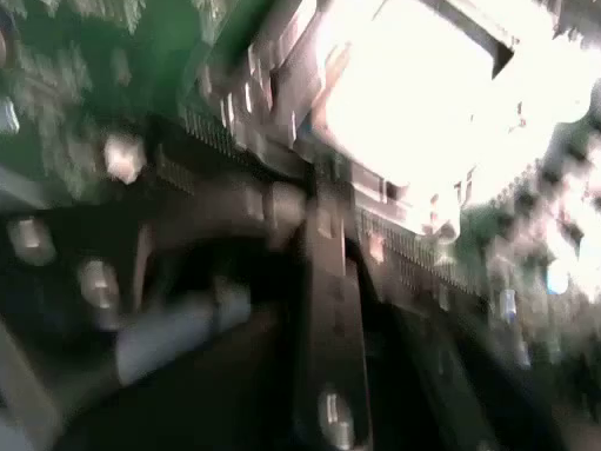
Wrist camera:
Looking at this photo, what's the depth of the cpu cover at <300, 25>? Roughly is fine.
12 cm.

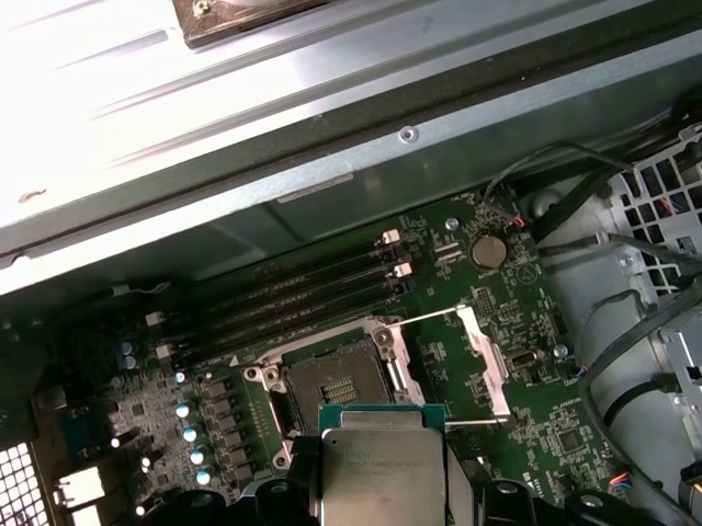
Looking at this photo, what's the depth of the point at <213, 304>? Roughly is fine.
27 cm.

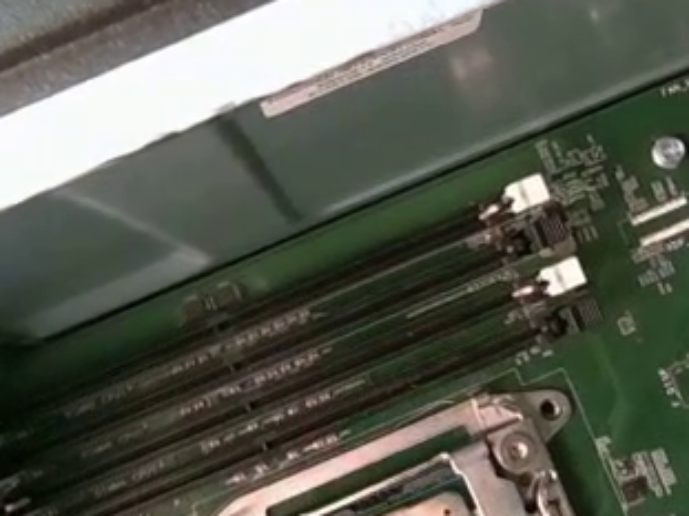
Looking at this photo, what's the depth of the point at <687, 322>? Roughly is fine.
21 cm.

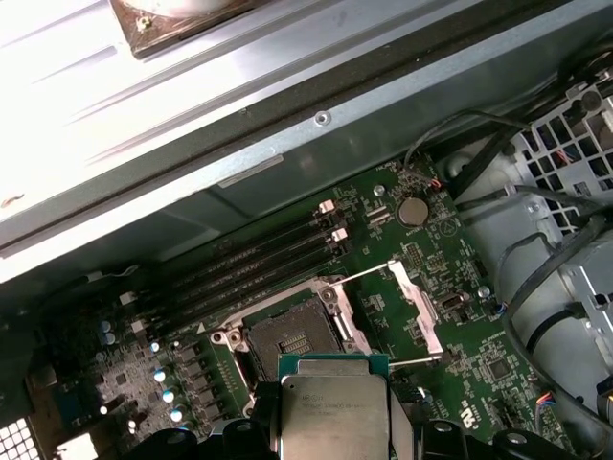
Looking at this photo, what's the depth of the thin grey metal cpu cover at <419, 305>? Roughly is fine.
25 cm.

